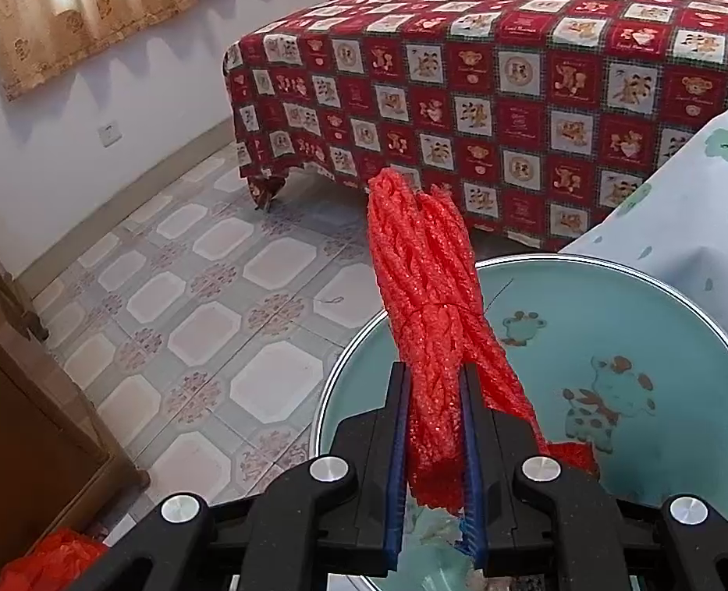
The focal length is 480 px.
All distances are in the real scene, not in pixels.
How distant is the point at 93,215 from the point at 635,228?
1.99 metres

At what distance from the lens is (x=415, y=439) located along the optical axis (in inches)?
4.06

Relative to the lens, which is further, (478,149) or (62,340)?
(62,340)

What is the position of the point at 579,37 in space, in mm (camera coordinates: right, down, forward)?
(314, -388, 593)

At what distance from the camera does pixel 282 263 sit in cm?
135.7

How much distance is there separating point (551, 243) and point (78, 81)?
69.73 inches

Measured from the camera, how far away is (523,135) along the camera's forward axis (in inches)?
30.73

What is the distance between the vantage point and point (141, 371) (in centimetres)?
118.0

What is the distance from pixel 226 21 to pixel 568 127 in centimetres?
181.3

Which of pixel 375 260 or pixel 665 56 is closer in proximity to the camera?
pixel 375 260

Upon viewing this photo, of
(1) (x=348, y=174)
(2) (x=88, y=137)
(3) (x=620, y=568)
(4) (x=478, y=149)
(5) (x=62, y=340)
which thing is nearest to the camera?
(3) (x=620, y=568)

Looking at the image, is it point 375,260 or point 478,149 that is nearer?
point 375,260

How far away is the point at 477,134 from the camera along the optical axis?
0.85 metres

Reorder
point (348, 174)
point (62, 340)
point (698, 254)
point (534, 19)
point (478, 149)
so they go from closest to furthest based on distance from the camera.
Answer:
point (698, 254) < point (534, 19) < point (478, 149) < point (348, 174) < point (62, 340)

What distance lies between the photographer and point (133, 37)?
159.3 centimetres

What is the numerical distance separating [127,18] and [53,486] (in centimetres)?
163.3

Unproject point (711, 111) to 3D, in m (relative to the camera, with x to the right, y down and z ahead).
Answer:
(0.485, -0.257, 0.514)

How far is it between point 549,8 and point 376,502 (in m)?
0.86

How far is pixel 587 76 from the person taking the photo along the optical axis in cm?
62.1

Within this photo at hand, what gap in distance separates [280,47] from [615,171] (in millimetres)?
812

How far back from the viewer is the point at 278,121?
4.130 feet

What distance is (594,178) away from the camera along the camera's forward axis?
0.74 meters

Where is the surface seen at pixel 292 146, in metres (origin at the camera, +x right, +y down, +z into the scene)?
(-0.208, -0.414, 1.307)
